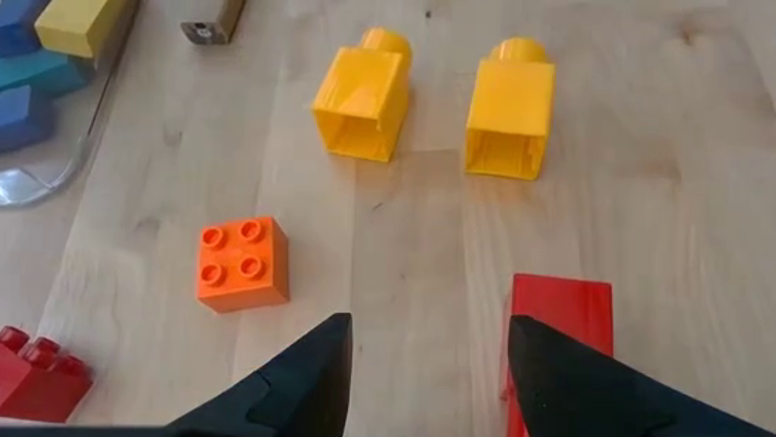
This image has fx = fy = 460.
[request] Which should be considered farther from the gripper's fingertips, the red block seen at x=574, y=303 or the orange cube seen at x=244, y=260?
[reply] the orange cube
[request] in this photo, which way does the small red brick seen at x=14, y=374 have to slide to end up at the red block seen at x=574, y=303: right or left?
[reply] right
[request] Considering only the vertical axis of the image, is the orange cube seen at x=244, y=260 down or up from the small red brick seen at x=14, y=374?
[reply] up
